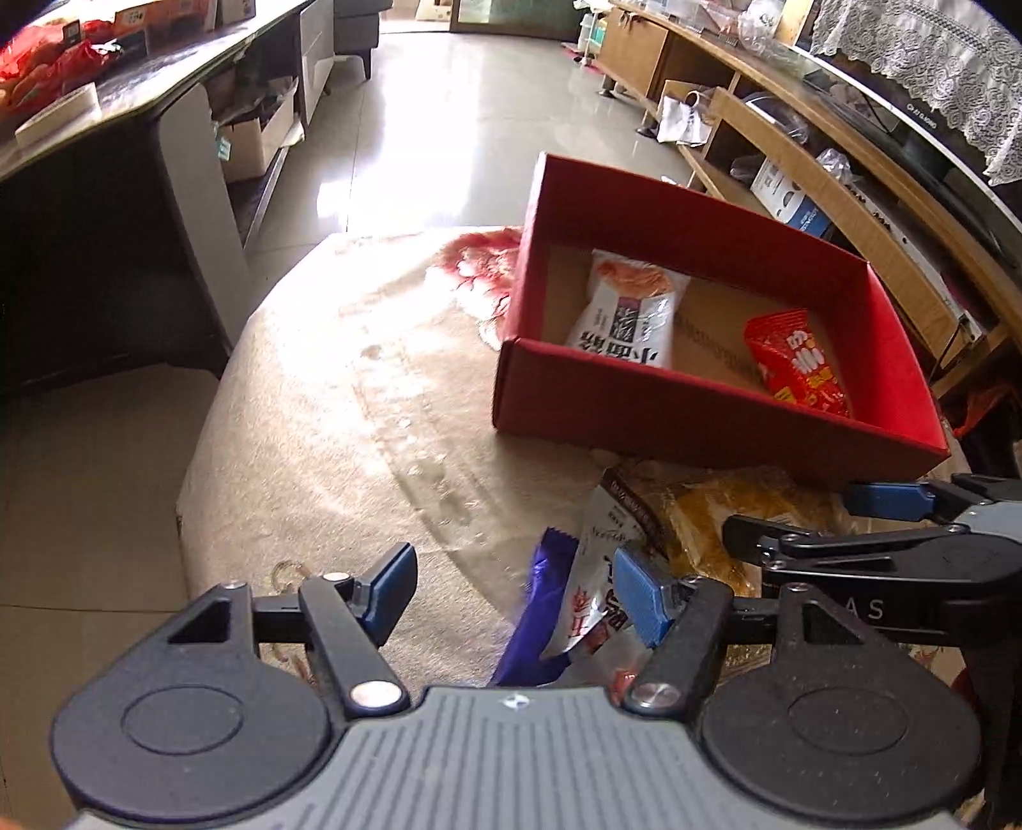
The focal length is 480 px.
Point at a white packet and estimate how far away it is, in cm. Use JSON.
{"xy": [626, 321], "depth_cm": 26.8}
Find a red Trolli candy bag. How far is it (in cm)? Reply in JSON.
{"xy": [782, 344], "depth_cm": 28.7}
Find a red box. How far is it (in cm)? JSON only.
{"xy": [701, 413], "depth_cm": 20.5}
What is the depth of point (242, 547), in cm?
19.5
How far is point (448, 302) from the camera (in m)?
0.283
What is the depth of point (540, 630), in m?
0.184
